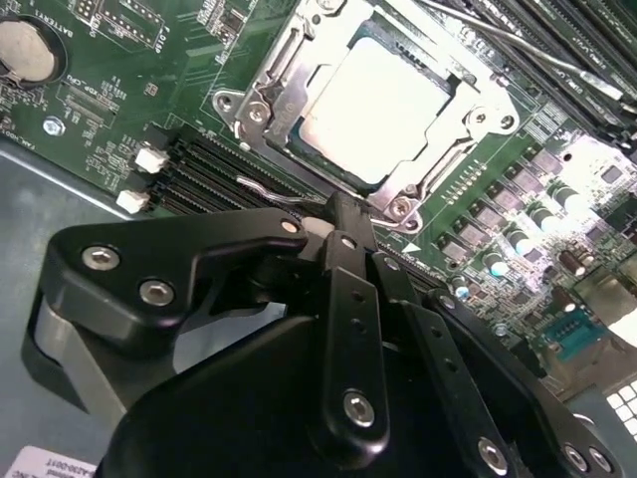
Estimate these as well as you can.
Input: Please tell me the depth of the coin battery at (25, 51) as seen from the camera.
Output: 13.9 cm
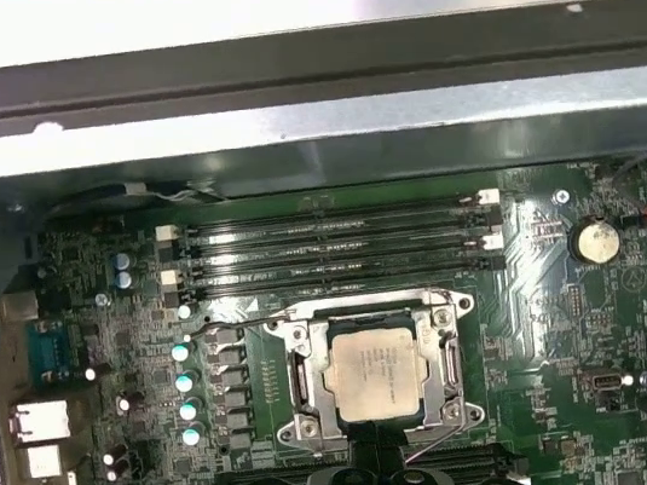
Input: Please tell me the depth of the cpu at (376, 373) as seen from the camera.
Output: 22.9 cm
